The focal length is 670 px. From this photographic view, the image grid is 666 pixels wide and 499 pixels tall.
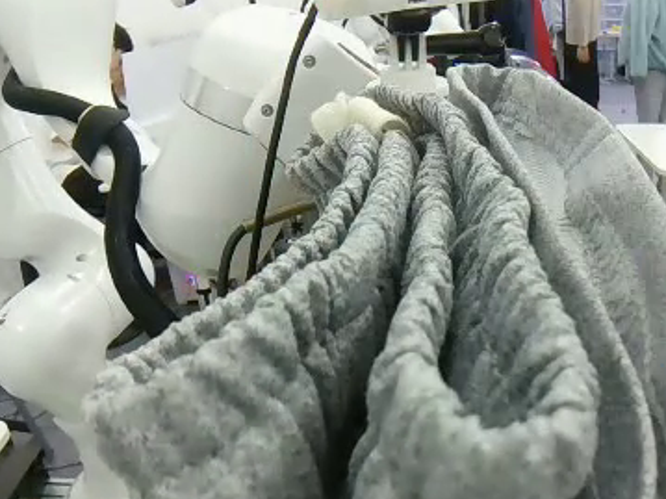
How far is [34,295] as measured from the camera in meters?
0.651

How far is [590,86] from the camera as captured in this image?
450.8cm

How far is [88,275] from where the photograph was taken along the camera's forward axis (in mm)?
703

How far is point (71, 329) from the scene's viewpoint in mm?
652

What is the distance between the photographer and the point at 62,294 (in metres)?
0.664

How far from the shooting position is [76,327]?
660 mm

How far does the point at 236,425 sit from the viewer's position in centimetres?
8.0

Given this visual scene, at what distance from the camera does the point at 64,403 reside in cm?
66.1

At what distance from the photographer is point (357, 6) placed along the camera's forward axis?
257 mm

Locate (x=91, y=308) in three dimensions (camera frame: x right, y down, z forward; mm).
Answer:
(-256, 57, 682)
